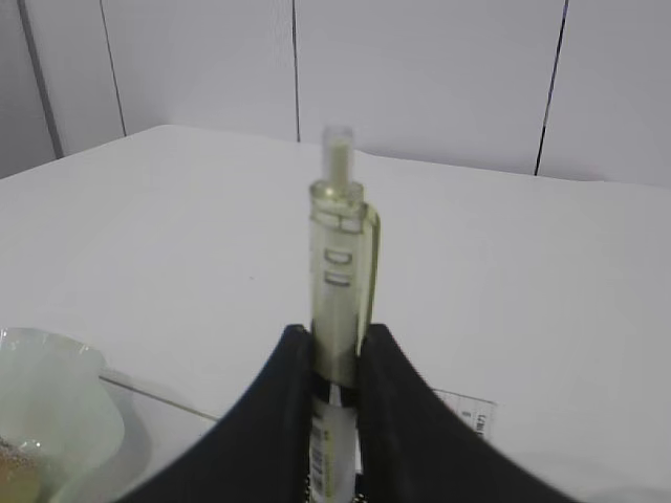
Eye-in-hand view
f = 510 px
**Pick the farther one: point column 283, row 267 or point column 139, row 63.**
Point column 139, row 63

**Find the distance between point column 550, row 473 and the camera. Measure in centimetres. Roughly is fine.**
30cm

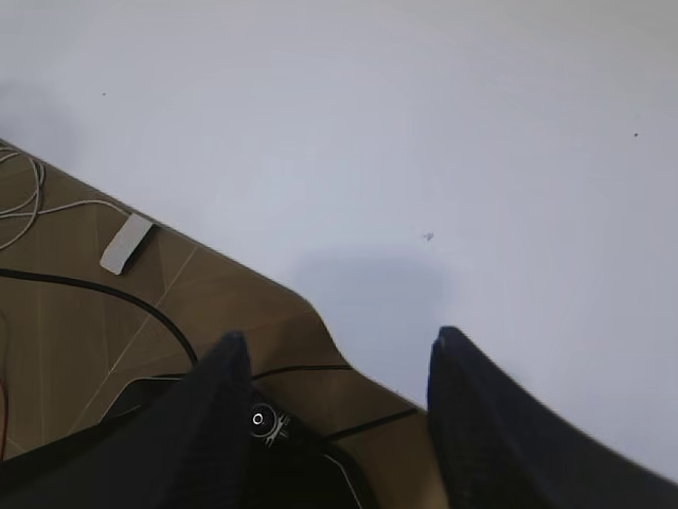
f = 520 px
**Pick the farther one: point column 648, row 155 or point column 101, row 105.**
Point column 101, row 105

**Find the distance between point column 630, row 353 and the camera. Measure in centimetres. Roughly is fine.**
30cm

